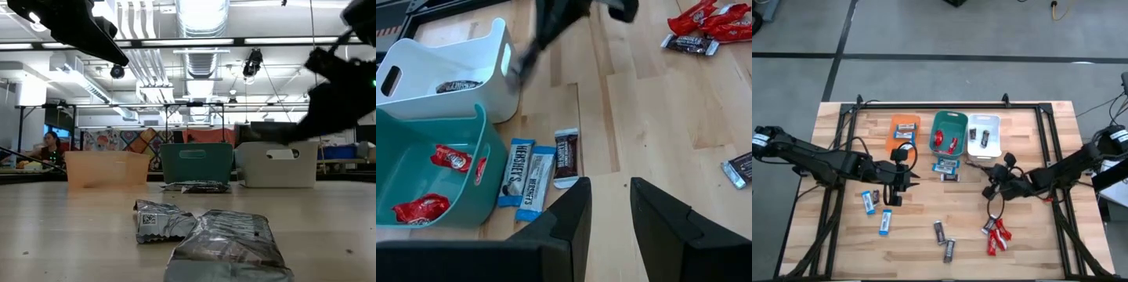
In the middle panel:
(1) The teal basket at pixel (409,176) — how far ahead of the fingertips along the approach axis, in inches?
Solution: 8.7 in.
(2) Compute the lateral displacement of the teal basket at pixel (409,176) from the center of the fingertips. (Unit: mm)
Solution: Left: 263 mm.
